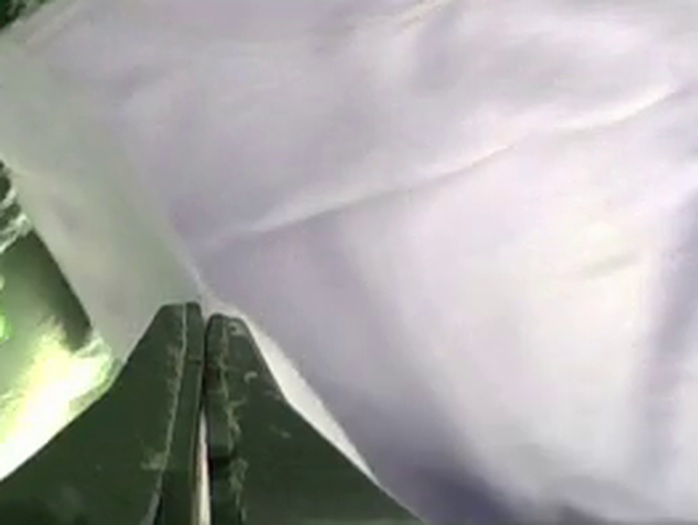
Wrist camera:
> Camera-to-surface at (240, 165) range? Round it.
42 centimeters
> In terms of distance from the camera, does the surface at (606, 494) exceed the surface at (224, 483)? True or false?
true
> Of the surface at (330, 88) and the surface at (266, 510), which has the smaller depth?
the surface at (266, 510)
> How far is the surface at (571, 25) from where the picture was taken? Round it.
48 centimeters
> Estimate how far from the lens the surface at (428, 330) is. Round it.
47 centimeters
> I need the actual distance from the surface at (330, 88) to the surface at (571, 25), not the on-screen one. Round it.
12 centimeters
